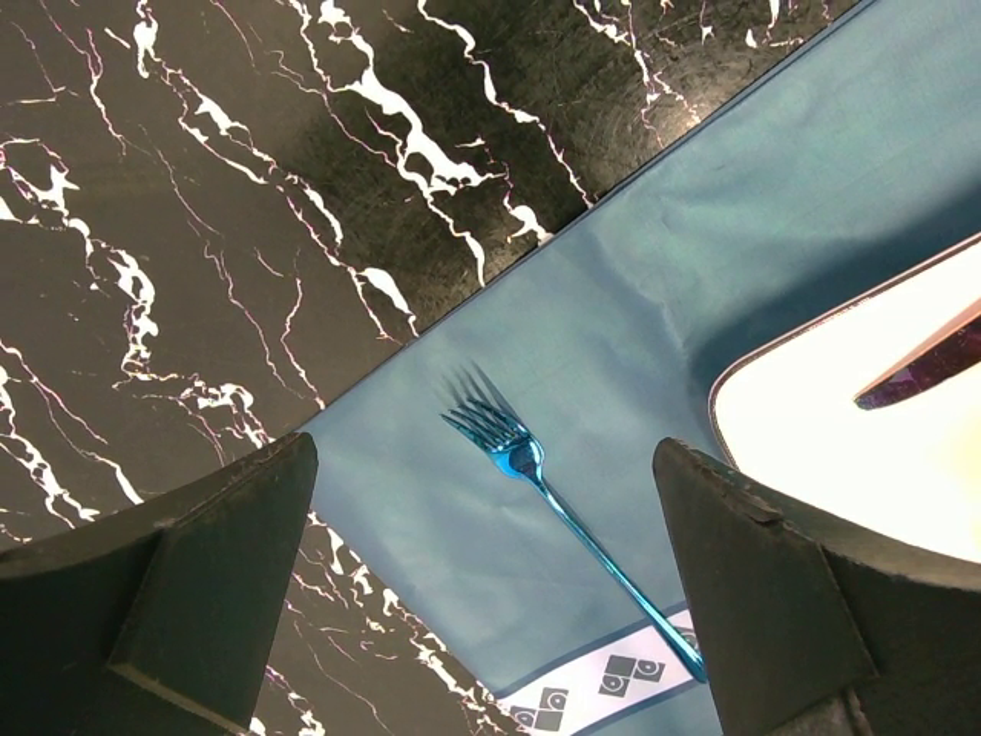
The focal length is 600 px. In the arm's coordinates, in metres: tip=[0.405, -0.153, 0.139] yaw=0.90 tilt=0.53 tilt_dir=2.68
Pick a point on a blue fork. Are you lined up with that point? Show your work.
Blue fork: pixel (495, 430)
Where the gripper would land: (522, 323)
Gap right in the picture ≈ -0.012 m
Gap up in the picture ≈ -0.053 m
Picture right, in the arm's axes = (cos(yaw), sin(yaw)) = (cos(0.90), sin(0.90)) = (0.622, 0.783)
Picture up, in the arm's axes = (-sin(yaw), cos(yaw)) = (-0.783, 0.622)
Move = gap right · picture right + gap up · picture up = -0.012 · (0.622, 0.783) + (-0.053) · (-0.783, 0.622) = (0.034, -0.042) m
New position = tip + move = (0.405, -0.153) + (0.034, -0.042) = (0.439, -0.195) m
Length of the move = √(0.034² + (-0.042)²) = 0.054 m
Lined up (within 0.02 m)? 0.054 ≥ 0.02, so no
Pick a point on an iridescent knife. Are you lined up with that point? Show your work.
Iridescent knife: pixel (952, 351)
Where the gripper would land: (522, 323)
Gap right in the picture ≈ 0.169 m
Gap up in the picture ≈ 0.000 m
Picture right, in the arm's axes = (cos(yaw), sin(yaw)) = (cos(0.90), sin(0.90)) = (0.622, 0.783)
Picture up, in the arm's axes = (-sin(yaw), cos(yaw)) = (-0.783, 0.622)
Move = gap right · picture right + gap up · picture up = 0.169 · (0.622, 0.783) + 0.000 · (-0.783, 0.622) = (0.105, 0.132) m
New position = tip + move = (0.405, -0.153) + (0.105, 0.132) = (0.510, -0.021) m
Length of the move = √(0.105² + 0.132²) = 0.169 m
Lined up (within 0.02 m)? 0.169 ≥ 0.02, so no
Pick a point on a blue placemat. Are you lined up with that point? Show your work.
Blue placemat: pixel (833, 177)
Where the gripper would land: (522, 323)
Gap right in the picture ≈ 0.117 m
Gap up in the picture ≈ 0.065 m
Picture right, in the arm's axes = (cos(yaw), sin(yaw)) = (cos(0.90), sin(0.90)) = (0.622, 0.783)
Picture up, in the arm's axes = (-sin(yaw), cos(yaw)) = (-0.783, 0.622)
Move = gap right · picture right + gap up · picture up = 0.117 · (0.622, 0.783) + 0.065 · (-0.783, 0.622) = (0.022, 0.132) m
New position = tip + move = (0.405, -0.153) + (0.022, 0.132) = (0.427, -0.021) m
Length of the move = √(0.022² + 0.132²) = 0.134 m
Lined up (within 0.02 m)? 0.134 ≥ 0.02, so no
